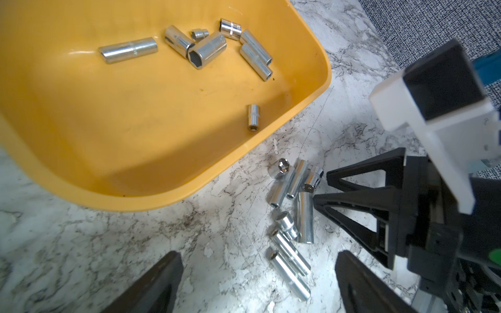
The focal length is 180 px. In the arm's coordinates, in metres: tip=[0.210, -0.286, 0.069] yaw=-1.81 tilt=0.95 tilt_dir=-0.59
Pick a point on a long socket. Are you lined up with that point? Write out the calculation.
Long socket: at (296, 284)
Spot straight below the gripper: (225, 251)
Offset right in the image ≈ 0.060 m
Offset up in the image ≈ -0.024 m
Image right, in the arm's axes = (cos(yaw), sin(yaw)) = (cos(-1.81), sin(-1.81)) = (-0.237, -0.972)
Image up, in the arm's axes = (-sin(yaw), cos(yaw)) = (0.972, -0.237)
Move = offset right × image right + offset up × image up = 0.060 × (-0.237, -0.972) + (-0.024) × (0.972, -0.237) = (-0.038, -0.053) m
Goal = tip + move = (0.210, -0.286) + (-0.038, -0.053) = (0.172, -0.339) m
Distance to move = √((-0.038)² + (-0.053)²) = 0.065 m
Lined up (within 0.02 m)? 0.065 ≥ 0.02, so no
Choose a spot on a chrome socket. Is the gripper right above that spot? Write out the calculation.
Chrome socket: at (127, 50)
Spot straight below the gripper: (225, 251)
Offset right in the image ≈ -0.100 m
Offset up in the image ≈ 0.148 m
Image right, in the arm's axes = (cos(yaw), sin(yaw)) = (cos(-1.81), sin(-1.81)) = (-0.237, -0.972)
Image up, in the arm's axes = (-sin(yaw), cos(yaw)) = (0.972, -0.237)
Move = offset right × image right + offset up × image up = -0.100 × (-0.237, -0.972) + 0.148 × (0.972, -0.237) = (0.168, 0.062) m
Goal = tip + move = (0.210, -0.286) + (0.168, 0.062) = (0.378, -0.224) m
Distance to move = √(0.168² + 0.062²) = 0.179 m
Lined up (within 0.02 m)? 0.179 ≥ 0.02, so no
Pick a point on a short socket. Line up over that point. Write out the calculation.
Short socket: at (178, 40)
Spot straight below the gripper: (225, 251)
Offset right in the image ≈ -0.064 m
Offset up in the image ≈ 0.175 m
Image right, in the arm's axes = (cos(yaw), sin(yaw)) = (cos(-1.81), sin(-1.81)) = (-0.237, -0.972)
Image up, in the arm's axes = (-sin(yaw), cos(yaw)) = (0.972, -0.237)
Move = offset right × image right + offset up × image up = -0.064 × (-0.237, -0.972) + 0.175 × (0.972, -0.237) = (0.185, 0.021) m
Goal = tip + move = (0.210, -0.286) + (0.185, 0.021) = (0.395, -0.265) m
Distance to move = √(0.185² + 0.021²) = 0.186 m
Lined up already (within 0.02 m)? 0.186 ≥ 0.02, so no
